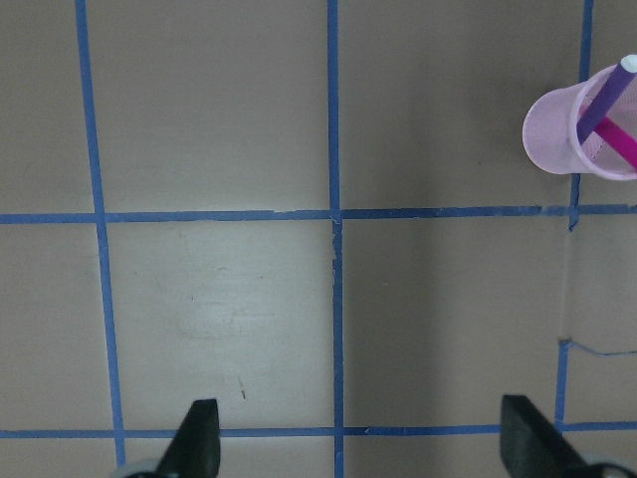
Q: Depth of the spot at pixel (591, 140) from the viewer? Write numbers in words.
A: Eighteen inches.
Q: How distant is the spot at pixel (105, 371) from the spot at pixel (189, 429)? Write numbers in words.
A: Seventeen inches.
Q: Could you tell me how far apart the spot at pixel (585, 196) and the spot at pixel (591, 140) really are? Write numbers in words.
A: Two inches.
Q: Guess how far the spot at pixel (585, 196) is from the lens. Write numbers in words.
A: Eighteen inches.
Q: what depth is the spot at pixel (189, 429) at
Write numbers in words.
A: Five inches.
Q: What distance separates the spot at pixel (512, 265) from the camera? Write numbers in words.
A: Nineteen inches.
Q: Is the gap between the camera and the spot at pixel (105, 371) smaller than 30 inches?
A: Yes.
